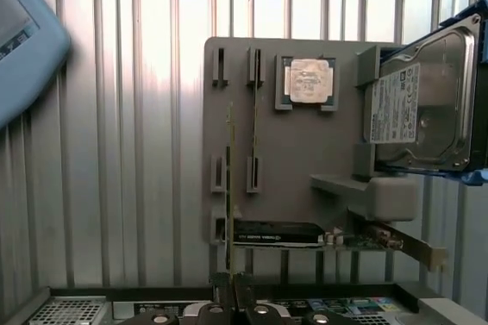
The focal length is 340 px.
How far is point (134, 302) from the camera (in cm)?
36.0
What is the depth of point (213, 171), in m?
0.348
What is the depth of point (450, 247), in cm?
38.3
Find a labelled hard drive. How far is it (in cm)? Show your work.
Position in the image: (420, 103)
Edge pixels: (425, 36), (425, 170)
Apparent span = 170 - 36 = 134 px
True span ≈ 10.5 cm
Depth = focal length * true span / apparent span = 340 * 10.5 / 134 = 26.6 cm
